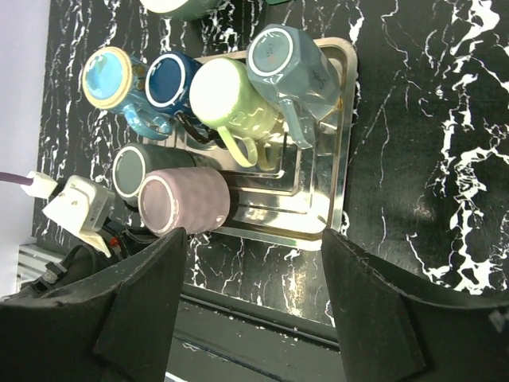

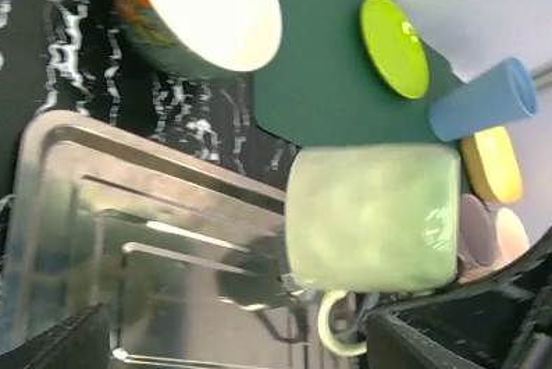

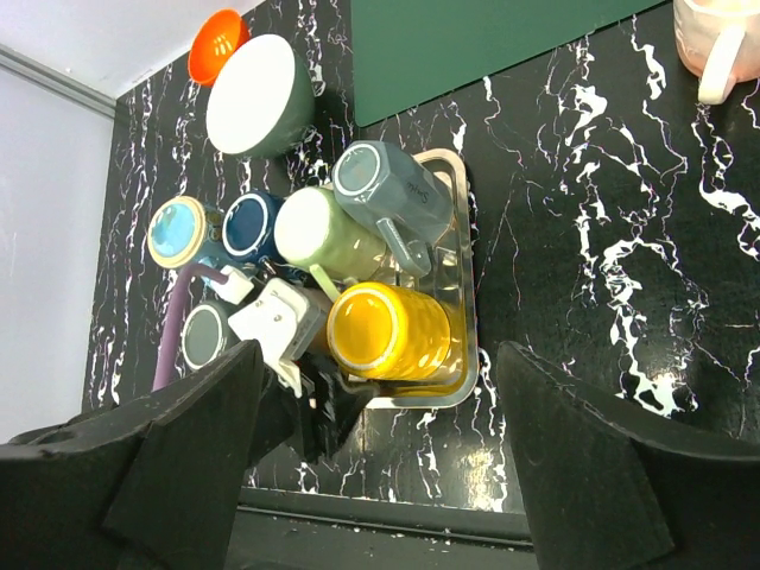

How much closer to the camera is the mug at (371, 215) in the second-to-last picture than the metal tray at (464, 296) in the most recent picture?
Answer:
149 millimetres
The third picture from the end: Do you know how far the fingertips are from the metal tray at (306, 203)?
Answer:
Approx. 251 millimetres
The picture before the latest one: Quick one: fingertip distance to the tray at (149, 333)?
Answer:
Approx. 269 millimetres
